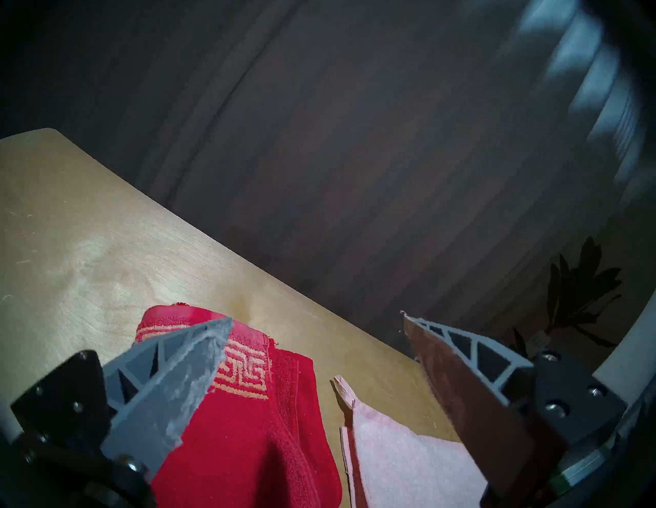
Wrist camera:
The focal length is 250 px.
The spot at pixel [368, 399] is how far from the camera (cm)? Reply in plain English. The estimated depth of the spot at pixel [368, 399] from the camera is 36.9 cm.
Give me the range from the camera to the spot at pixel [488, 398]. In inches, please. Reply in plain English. The spot at pixel [488, 398] is at a depth of 2.4 in.
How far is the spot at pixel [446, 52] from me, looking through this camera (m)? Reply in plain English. Looking through the camera, the spot at pixel [446, 52] is about 0.758 m away.
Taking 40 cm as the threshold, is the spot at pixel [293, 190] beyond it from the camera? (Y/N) Y
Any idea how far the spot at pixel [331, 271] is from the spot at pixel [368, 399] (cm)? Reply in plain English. A string stretched from the spot at pixel [331, 271] to the spot at pixel [368, 399] would measure 72.8 cm.
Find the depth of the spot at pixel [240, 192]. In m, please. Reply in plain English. From the viewpoint of this photo, the spot at pixel [240, 192] is 0.923 m away.
